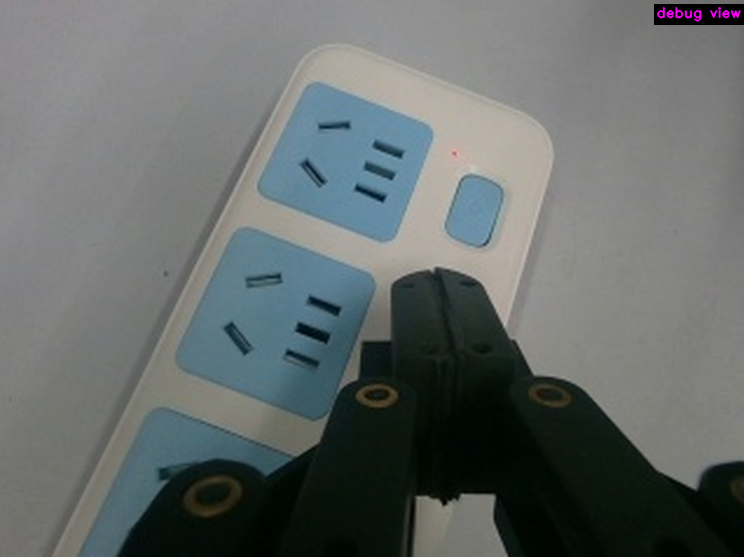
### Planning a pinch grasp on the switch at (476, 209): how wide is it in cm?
1.2

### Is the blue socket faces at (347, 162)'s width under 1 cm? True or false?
false

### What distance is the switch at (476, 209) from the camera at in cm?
12.4

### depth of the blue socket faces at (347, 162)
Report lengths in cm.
12.4

